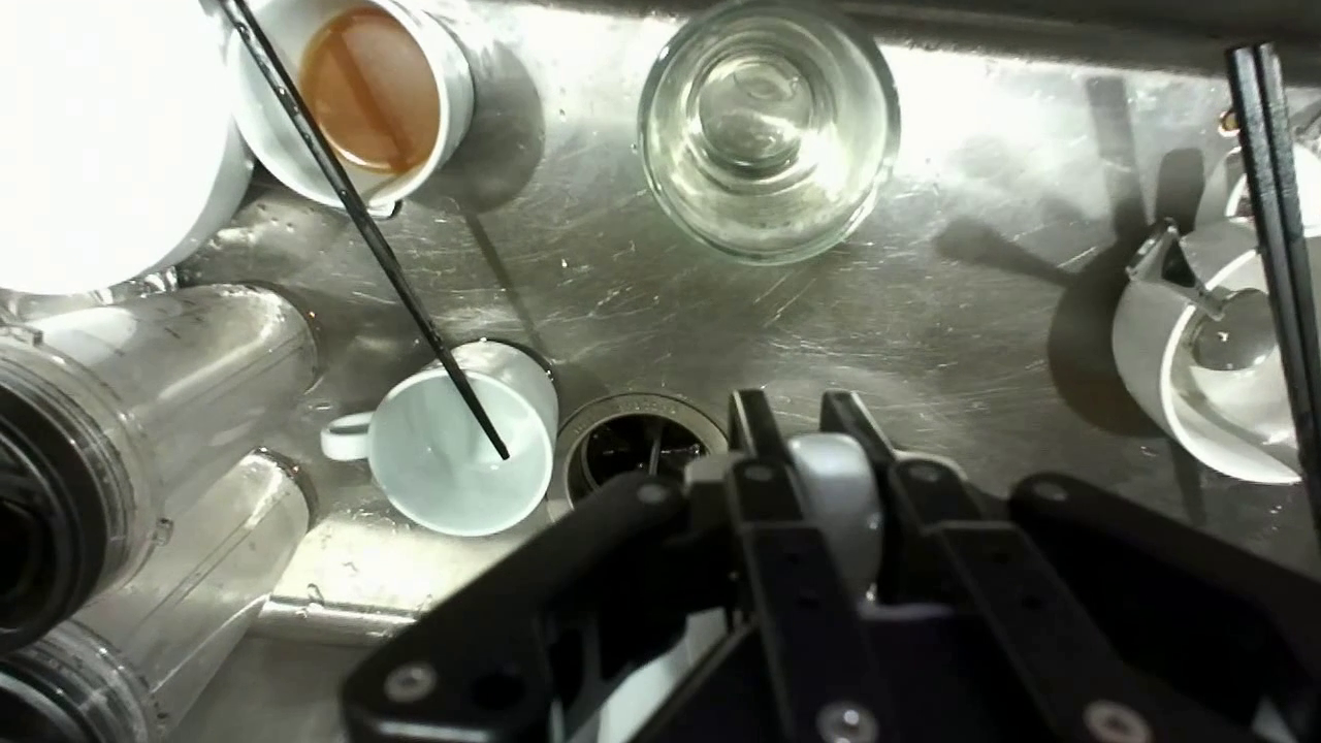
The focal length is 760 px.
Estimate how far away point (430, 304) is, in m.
0.406
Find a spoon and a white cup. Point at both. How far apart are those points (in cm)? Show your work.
Spoon: pixel (1231, 336), depth ≈ 36.1 cm
White cup: pixel (460, 491), depth ≈ 39.8 cm
Difference in the image plane ≈ 38.6 cm
Depth difference = 39.8 - 36.1 = 3.7 cm
Distance = sqrt(difference in the image plane^2 + depth difference^2) = sqrt(38.6^2 + 3.7^2) = 38.8 cm
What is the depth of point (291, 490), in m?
0.429
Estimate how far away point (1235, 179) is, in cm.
33.8
